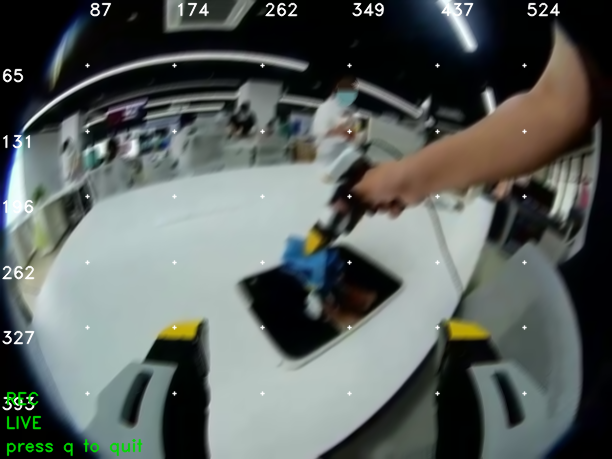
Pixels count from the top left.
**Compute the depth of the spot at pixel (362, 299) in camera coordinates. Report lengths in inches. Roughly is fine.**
about 11 in

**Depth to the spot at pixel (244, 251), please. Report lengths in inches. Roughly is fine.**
about 15 in

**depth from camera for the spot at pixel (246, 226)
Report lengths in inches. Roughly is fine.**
about 18 in

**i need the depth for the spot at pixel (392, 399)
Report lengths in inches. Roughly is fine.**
about 6 in

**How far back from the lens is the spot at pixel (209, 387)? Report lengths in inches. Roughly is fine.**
about 6 in

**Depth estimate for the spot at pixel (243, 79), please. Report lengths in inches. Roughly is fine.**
about 166 in

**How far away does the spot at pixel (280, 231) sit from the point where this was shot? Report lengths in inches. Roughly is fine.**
about 18 in

